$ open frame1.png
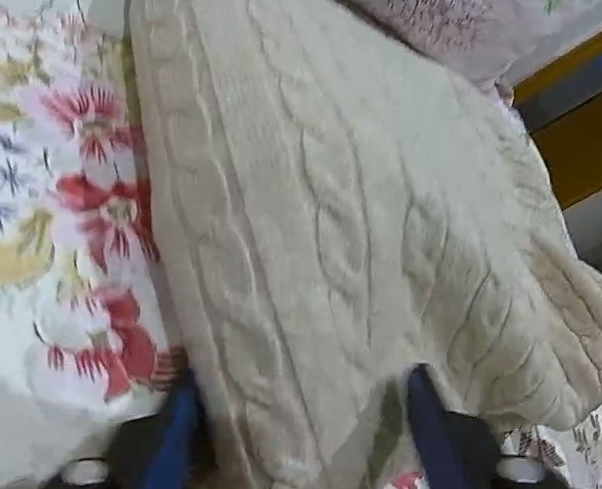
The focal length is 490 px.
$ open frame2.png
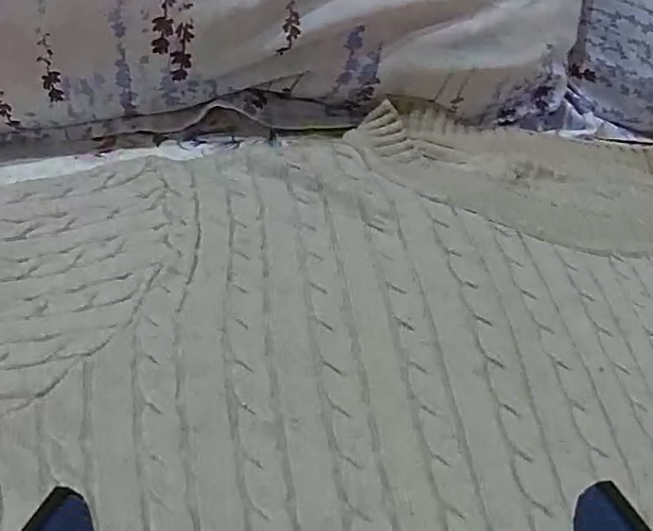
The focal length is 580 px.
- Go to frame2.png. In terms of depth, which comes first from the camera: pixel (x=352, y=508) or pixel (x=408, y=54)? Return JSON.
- {"value": "pixel (x=352, y=508)"}
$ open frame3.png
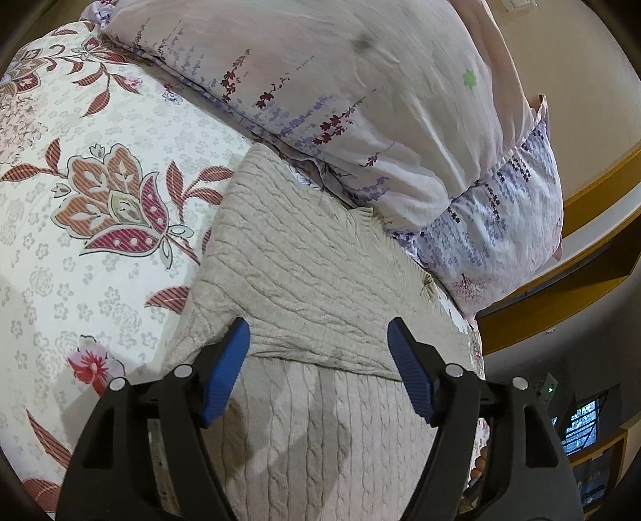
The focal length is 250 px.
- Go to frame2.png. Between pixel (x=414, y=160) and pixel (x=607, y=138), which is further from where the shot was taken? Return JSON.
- {"value": "pixel (x=607, y=138)"}
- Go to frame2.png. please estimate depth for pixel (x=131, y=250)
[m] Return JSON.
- {"value_m": 0.223}
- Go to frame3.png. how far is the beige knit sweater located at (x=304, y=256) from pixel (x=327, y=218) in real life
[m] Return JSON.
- {"value_m": 0.063}
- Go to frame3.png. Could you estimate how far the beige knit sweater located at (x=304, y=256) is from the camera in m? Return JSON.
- {"value_m": 0.180}
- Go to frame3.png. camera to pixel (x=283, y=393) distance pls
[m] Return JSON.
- {"value_m": 0.121}
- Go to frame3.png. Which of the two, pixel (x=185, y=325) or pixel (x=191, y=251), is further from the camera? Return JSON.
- {"value": "pixel (x=191, y=251)"}
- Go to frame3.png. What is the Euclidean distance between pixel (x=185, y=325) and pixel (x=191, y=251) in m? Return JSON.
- {"value_m": 0.047}
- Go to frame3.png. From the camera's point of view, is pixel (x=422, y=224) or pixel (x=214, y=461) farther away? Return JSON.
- {"value": "pixel (x=422, y=224)"}
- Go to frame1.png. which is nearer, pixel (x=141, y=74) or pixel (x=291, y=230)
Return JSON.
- {"value": "pixel (x=291, y=230)"}
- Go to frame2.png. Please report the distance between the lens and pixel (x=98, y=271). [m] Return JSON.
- {"value_m": 0.214}
